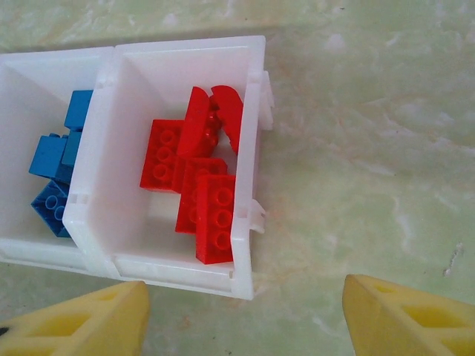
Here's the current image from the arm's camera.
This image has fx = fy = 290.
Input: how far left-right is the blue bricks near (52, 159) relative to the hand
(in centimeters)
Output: Left: 17.8 cm
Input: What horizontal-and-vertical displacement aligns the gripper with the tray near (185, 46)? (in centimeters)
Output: Left: 4.1 cm, then up: 7.2 cm
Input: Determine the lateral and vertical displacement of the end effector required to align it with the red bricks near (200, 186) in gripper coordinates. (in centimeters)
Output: Left: 3.1 cm, then down: 2.4 cm
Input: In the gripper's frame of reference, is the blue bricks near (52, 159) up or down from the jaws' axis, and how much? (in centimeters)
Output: Down: 2.5 cm
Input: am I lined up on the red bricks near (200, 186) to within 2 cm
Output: Nope
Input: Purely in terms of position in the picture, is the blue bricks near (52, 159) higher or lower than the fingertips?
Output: Higher
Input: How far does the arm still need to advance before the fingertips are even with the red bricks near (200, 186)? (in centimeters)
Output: Approx. 12.5 cm
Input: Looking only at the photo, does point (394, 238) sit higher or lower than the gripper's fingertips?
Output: Higher
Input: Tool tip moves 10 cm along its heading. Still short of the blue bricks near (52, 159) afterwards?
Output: Yep
